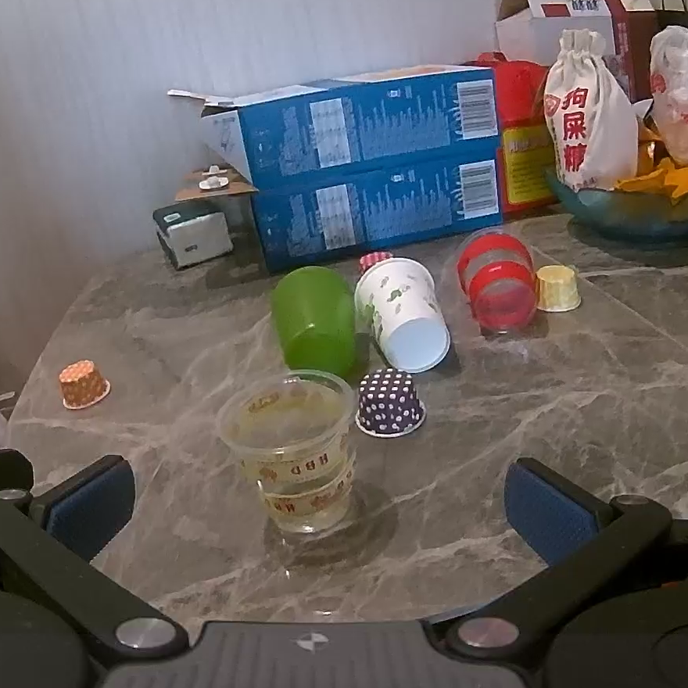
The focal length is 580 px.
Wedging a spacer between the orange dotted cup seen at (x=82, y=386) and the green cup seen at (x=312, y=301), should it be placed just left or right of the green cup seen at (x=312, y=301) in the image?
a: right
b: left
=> b
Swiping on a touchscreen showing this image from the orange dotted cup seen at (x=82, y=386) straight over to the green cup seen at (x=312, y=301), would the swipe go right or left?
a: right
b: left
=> a
